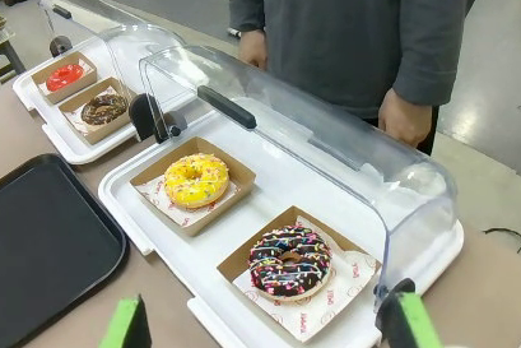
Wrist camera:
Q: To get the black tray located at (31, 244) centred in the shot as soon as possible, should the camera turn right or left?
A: Left.
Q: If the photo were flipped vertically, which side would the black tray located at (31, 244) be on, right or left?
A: Left.
